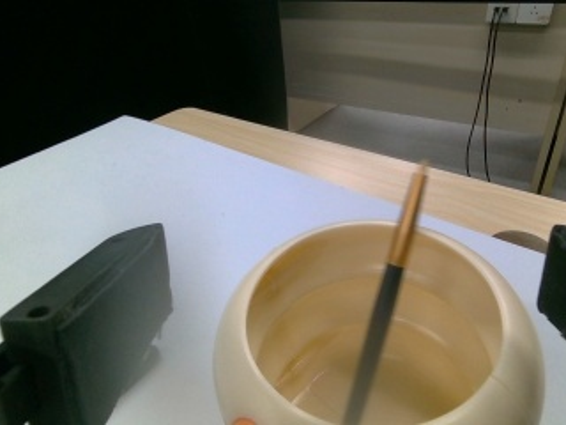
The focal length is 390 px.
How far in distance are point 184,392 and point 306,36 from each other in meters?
1.535

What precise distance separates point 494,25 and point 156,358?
1267 mm

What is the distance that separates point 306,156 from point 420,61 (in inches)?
41.12

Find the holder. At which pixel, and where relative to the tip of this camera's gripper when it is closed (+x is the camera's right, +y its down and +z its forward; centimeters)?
(510,353), offset (4.2, 3.2, -1.4)

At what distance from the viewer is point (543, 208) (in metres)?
0.313

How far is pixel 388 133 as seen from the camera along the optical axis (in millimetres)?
1755

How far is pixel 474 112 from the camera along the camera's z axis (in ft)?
4.088

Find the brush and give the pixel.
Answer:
(390,284)

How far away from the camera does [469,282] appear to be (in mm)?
125

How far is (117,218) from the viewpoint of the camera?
363 millimetres

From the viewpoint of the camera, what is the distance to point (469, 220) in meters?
0.315

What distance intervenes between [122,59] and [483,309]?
3.166ft

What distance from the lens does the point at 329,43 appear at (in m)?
1.464

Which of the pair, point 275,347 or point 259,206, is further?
point 259,206

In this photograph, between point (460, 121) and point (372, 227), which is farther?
point (460, 121)

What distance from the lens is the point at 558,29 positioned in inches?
39.22

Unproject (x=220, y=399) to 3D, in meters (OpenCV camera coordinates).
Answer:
(-0.018, 0.054, 0.114)

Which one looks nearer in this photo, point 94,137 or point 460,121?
point 94,137

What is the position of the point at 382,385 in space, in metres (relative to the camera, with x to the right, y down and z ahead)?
(0.049, 0.084, 0.183)
